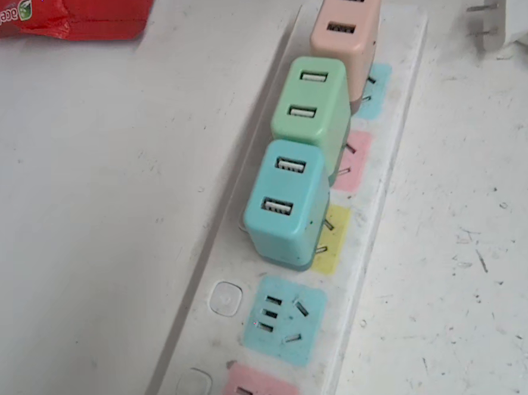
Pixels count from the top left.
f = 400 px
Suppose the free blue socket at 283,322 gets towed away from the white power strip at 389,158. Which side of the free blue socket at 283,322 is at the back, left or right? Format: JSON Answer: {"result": "right"}
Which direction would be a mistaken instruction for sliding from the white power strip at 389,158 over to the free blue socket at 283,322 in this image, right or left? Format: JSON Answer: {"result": "right"}
